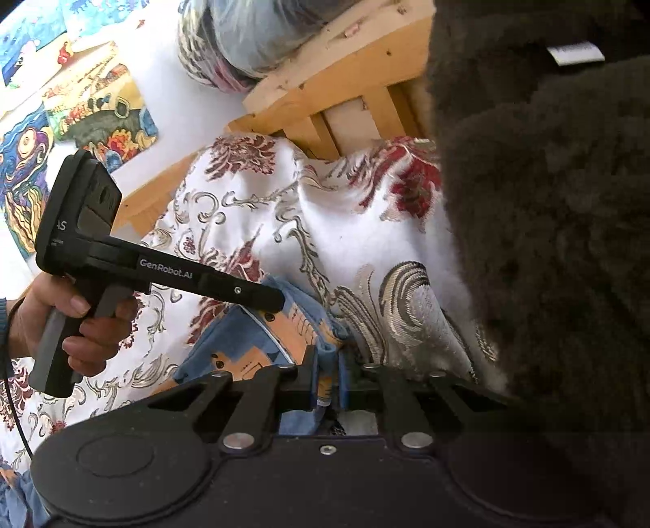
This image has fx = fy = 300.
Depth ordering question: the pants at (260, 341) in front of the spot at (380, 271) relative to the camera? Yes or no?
No
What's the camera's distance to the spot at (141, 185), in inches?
Estimated at 24.4in.
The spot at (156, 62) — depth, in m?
I'd estimate 0.559m.
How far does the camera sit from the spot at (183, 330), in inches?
Around 12.7in.
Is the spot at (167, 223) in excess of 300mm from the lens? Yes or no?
Yes
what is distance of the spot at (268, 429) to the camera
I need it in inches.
I'd say 2.4in.
